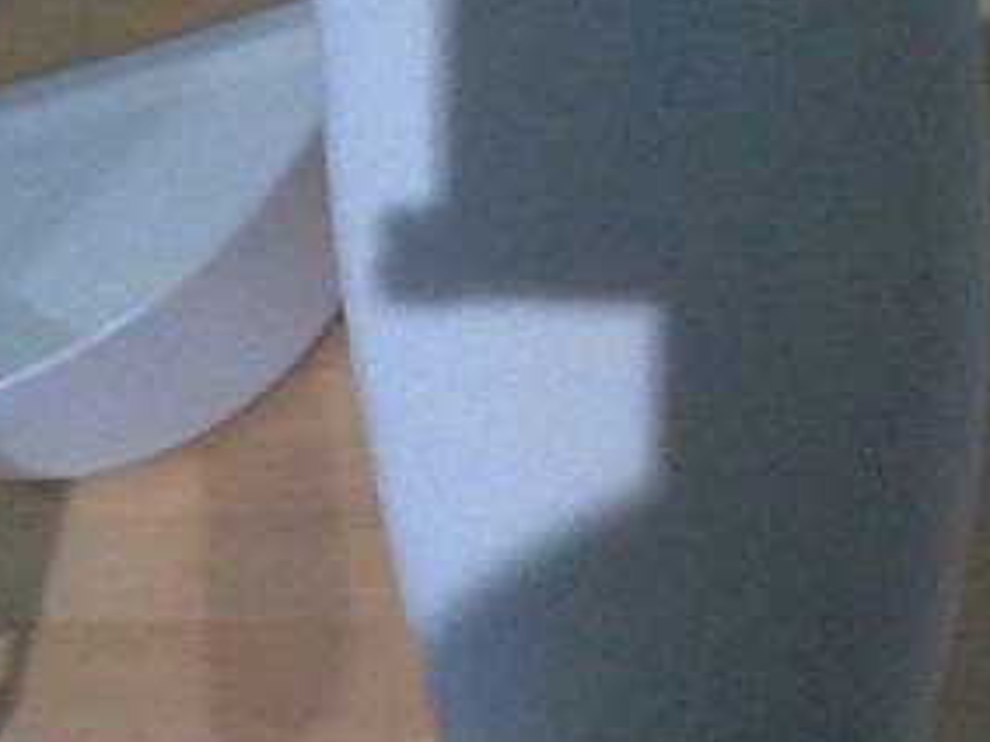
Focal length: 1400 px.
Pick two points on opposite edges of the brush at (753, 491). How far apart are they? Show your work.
Real size ≈ 3.2 cm
Opposite edges: (384, 521), (974, 474)
Apparent size = √((974 - 384)² + (521 - 474)²) = 592 px
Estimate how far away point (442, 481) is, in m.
0.073
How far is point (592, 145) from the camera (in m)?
0.067
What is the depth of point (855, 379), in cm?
6.8
